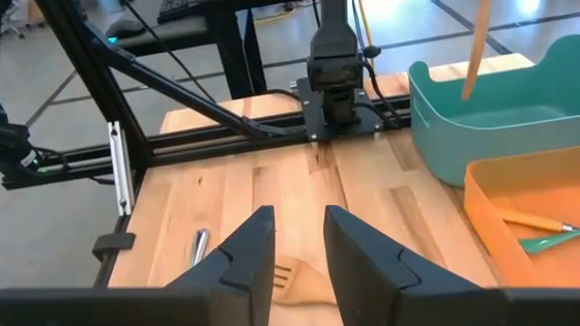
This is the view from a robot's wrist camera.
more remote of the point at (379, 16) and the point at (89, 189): the point at (379, 16)
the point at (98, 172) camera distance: 60 centimeters
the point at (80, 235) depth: 160 centimeters
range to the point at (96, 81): 48 centimeters
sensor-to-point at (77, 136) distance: 230 centimeters
